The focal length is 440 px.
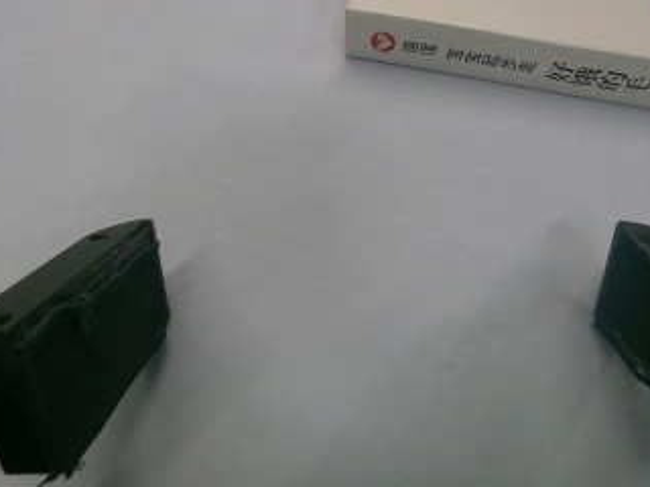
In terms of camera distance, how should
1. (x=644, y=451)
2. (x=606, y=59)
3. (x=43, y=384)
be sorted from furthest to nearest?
(x=606, y=59), (x=644, y=451), (x=43, y=384)

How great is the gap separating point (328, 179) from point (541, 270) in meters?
0.06

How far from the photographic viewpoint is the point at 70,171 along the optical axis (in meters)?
0.12

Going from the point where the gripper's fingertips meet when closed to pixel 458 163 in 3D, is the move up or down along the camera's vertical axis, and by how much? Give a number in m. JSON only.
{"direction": "up", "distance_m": 0.023}

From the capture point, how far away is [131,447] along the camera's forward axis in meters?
0.09

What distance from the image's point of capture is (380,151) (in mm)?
115

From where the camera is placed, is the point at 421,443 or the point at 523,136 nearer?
the point at 421,443

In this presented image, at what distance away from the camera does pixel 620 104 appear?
0.389 feet

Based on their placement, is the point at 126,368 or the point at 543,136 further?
the point at 543,136

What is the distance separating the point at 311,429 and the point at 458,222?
58mm

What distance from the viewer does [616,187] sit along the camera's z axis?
108mm

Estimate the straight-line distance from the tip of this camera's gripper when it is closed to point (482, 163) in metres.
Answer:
0.03

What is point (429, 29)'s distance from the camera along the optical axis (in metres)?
0.12

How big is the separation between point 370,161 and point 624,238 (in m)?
0.06

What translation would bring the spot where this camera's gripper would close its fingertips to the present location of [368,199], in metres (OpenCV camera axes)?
(-0.006, -0.013, -0.001)

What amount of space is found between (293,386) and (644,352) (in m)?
0.07

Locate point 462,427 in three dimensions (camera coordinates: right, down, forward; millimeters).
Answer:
(28, 37, 88)

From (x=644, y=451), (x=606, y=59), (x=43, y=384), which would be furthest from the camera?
(x=606, y=59)

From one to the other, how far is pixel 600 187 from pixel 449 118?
0.04 metres

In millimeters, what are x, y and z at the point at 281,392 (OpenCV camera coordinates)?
(-9, 31, 92)

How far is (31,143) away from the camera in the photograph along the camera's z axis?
0.12m

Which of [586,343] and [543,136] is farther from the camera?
[543,136]

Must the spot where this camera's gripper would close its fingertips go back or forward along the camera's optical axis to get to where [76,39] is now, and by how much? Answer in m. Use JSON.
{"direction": "forward", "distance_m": 0.022}

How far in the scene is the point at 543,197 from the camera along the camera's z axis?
108 mm

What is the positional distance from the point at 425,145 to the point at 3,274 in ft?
0.35

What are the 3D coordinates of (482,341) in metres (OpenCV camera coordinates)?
(0.035, 0.022, 0.094)

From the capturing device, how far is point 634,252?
0.237ft
